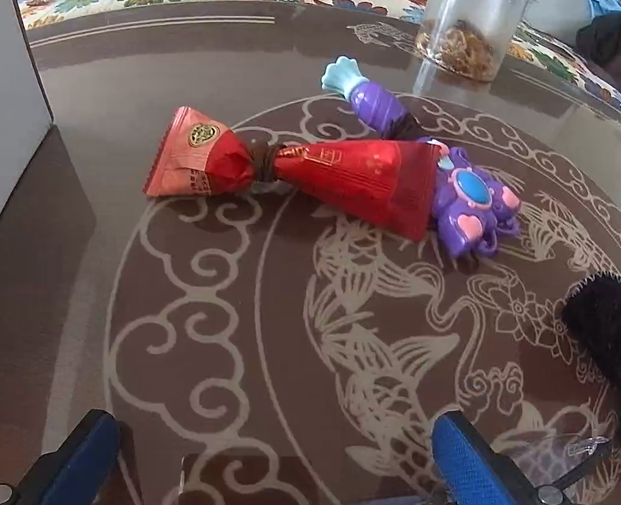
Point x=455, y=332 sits one hundred thirty-nine millimetres from the camera.
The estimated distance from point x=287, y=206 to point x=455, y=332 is eighty-seven millimetres.
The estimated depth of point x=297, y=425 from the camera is one hundred ten millimetres.
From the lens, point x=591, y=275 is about one hundred seventy-five millimetres away.
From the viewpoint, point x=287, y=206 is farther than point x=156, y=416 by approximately fifty-eight millimetres.
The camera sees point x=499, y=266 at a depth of one hundred sixty-three millimetres.
